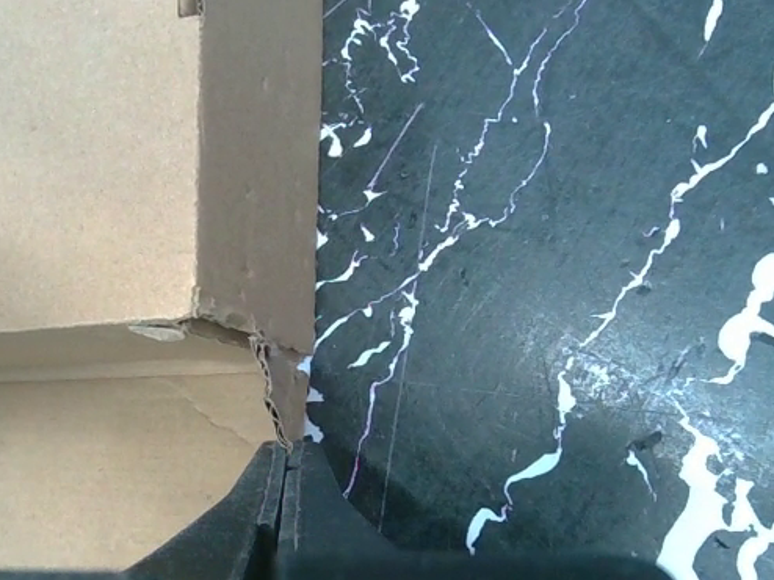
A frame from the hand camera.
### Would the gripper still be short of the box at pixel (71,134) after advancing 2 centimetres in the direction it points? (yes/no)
Yes

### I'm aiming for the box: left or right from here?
Left

